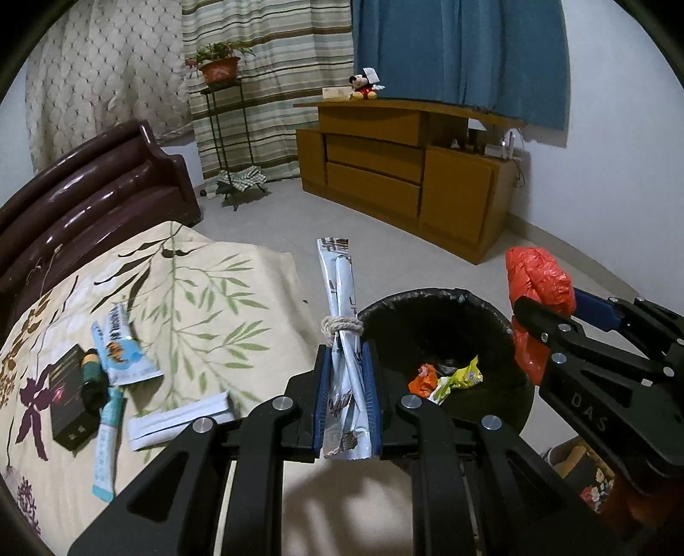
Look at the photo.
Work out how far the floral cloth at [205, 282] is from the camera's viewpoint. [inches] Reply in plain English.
Relative to the camera, the floral cloth at [205, 282] sits at a depth of 8.9 inches.
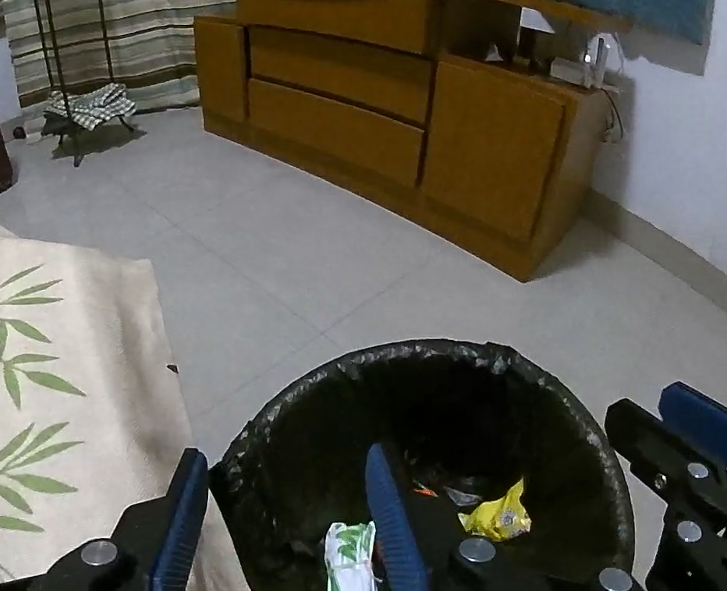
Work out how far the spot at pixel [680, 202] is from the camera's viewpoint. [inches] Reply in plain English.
Relative to the camera, the spot at pixel [680, 202] sits at a depth of 50.0 inches.
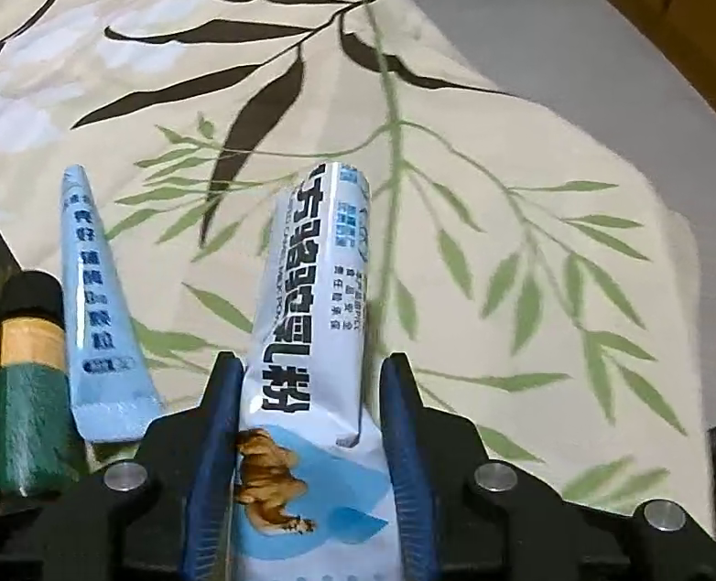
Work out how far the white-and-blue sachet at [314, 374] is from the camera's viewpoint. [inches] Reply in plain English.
Relative to the camera, the white-and-blue sachet at [314, 374] sits at a depth of 4.3 inches.
